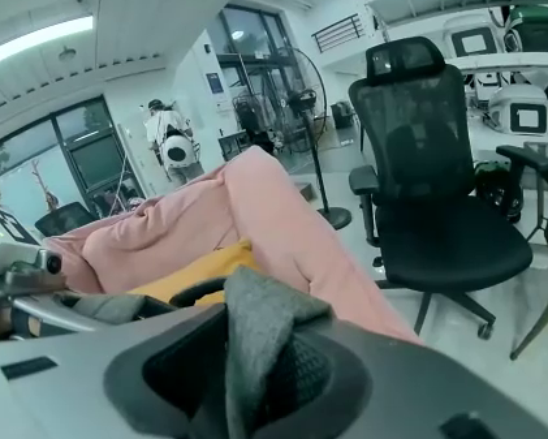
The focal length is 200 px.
The depth of the pink seat seen at 214,209 is 0.4 meters.
The depth of the surface at 340,199 is 2.1 meters.
The depth of the surface at 345,94 is 6.9 meters.
The depth of the surface at 369,289 is 0.3 meters.
The depth of the surface at 128,73 is 2.2 meters.
The depth of the surface at 251,77 is 4.3 meters.
The real-world distance between the surface at 251,77 and the pink seat seen at 214,209 is approximately 5.3 meters.
Taking depth into account, the surface at 340,199 and the surface at 369,289 are 1.9 meters apart.
